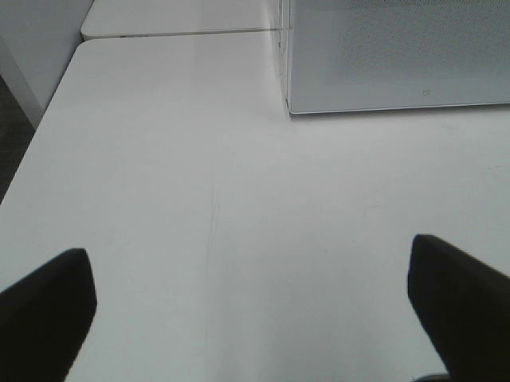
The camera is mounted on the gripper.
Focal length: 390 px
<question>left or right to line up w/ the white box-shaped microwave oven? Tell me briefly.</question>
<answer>Pretty sure it's right.</answer>
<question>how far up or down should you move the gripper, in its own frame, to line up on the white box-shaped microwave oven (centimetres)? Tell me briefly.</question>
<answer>Looks like 3.8 cm up.</answer>
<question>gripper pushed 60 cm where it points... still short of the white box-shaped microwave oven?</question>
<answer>no</answer>
